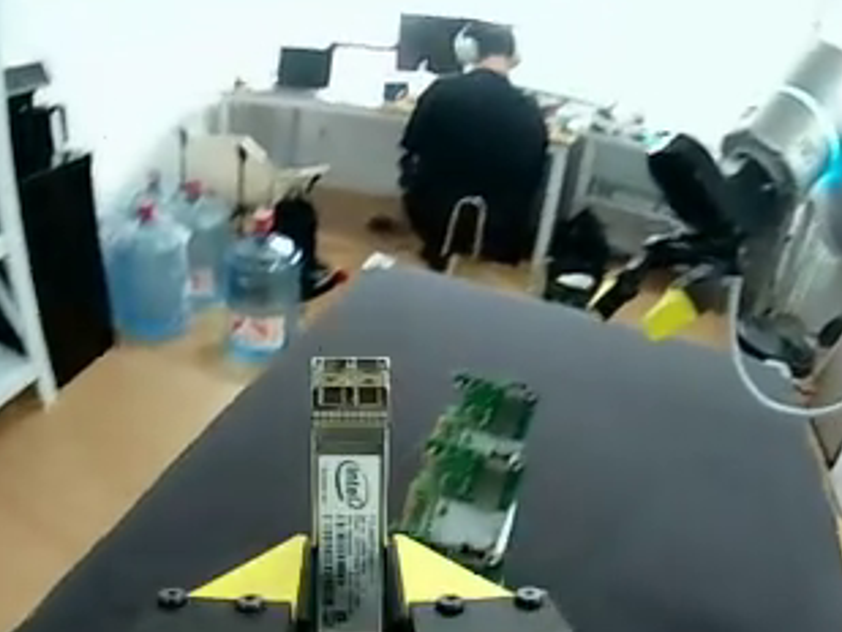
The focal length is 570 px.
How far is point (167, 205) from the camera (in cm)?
211.2
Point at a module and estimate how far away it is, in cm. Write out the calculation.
Pixel: (464, 491)
Edge pixels: (427, 456), (519, 482)
Apparent span = √((519 − 427)² + (482 − 456)²) = 96 px
True span ≈ 6.0 cm
Depth = focal length × true span ÷ apparent span = 570 × 6.0 ÷ 96 = 35.6 cm
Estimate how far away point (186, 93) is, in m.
2.554
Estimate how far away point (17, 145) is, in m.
1.475
